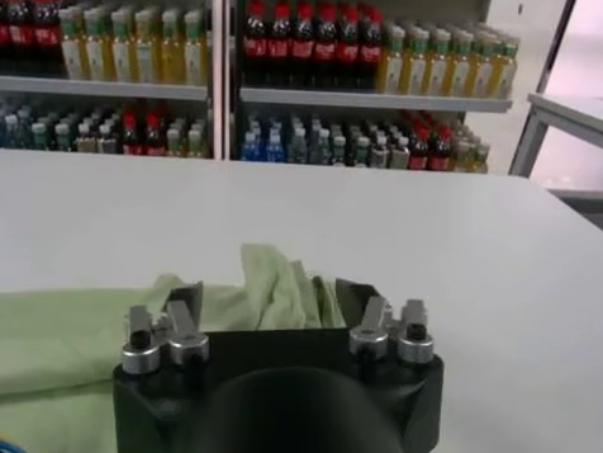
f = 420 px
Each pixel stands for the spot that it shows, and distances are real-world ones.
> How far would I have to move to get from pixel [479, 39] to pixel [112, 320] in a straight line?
133.5 centimeters
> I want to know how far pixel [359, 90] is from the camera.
131.2 centimeters
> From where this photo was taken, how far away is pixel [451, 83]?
131.1 centimeters
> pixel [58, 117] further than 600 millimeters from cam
yes
